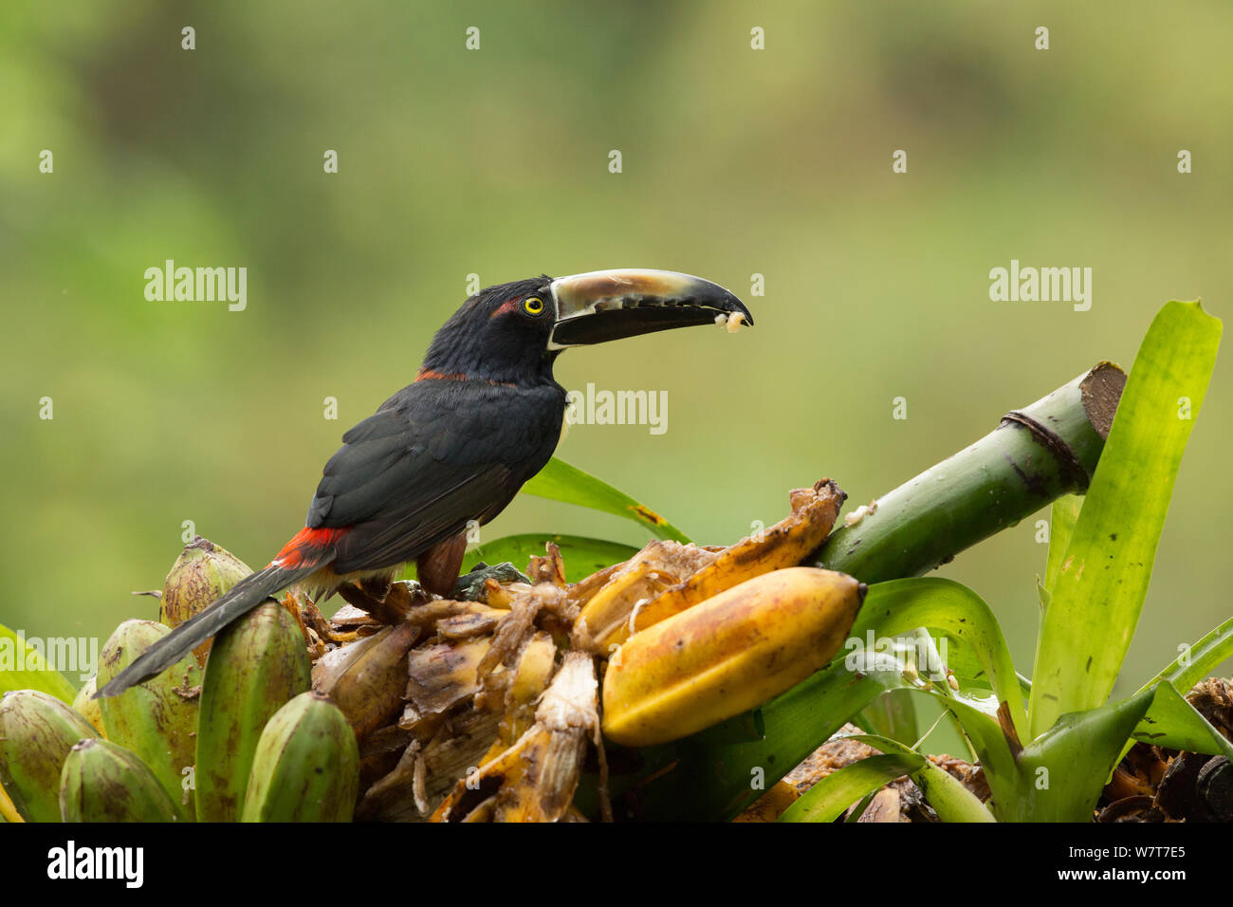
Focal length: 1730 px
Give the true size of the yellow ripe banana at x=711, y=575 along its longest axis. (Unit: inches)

5.2 in

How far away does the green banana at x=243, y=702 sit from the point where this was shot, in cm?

72.8 cm

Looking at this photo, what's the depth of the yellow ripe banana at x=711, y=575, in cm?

74.6 cm

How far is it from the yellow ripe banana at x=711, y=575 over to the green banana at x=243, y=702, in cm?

20.6 cm

